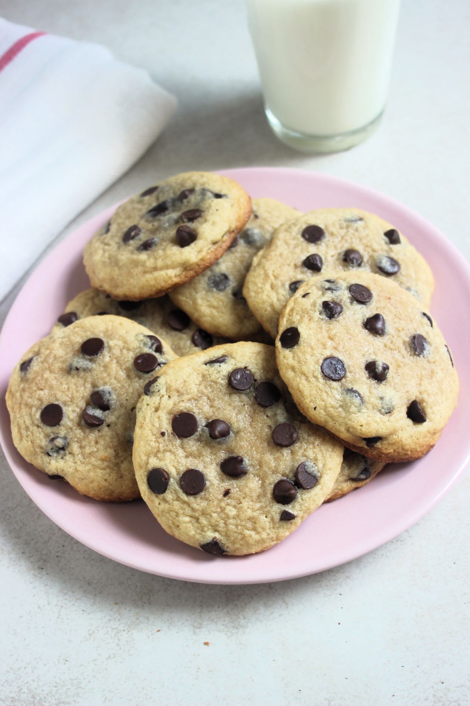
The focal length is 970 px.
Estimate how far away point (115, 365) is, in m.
0.36
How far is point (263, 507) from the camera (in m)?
0.33
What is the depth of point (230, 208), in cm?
38.0
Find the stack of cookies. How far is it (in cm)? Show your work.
Location: (221, 370)
Endpoints: (10, 405), (436, 328)
Apparent size = sqrt((436 - 10)^2 + (405 - 328)^2) = 433 px
Real size ≈ 15.8 cm
Depth = focal length * real size / apparent size = 970 * 15.8 / 433 = 35.4 cm
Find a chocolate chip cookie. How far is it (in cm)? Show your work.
Location: (230, 452)
Endpoints: (177, 361), (280, 539)
Apparent size = sqrt((280 - 177)^2 + (539 - 361)^2) = 206 px
Real size ≈ 7.1 cm
Depth = focal length * real size / apparent size = 970 * 7.1 / 206 = 33.4 cm
